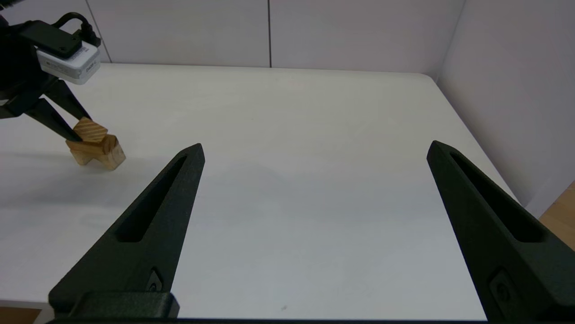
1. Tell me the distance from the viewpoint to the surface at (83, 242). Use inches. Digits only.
12.5
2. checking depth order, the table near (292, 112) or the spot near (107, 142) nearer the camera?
spot near (107, 142)
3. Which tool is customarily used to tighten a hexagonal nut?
A wrench
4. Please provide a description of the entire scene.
A largely empty white table stands in front of pale panels, with the two dark fingers of the camera's own gripper in the foreground. At the left edge, a second dark gripper is positioned at a small light-brown wooden piece.
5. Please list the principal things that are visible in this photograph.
A white table, a wooden piece, two dark grippers and pale panels are visible.
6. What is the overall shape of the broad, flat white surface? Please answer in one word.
Rectangular
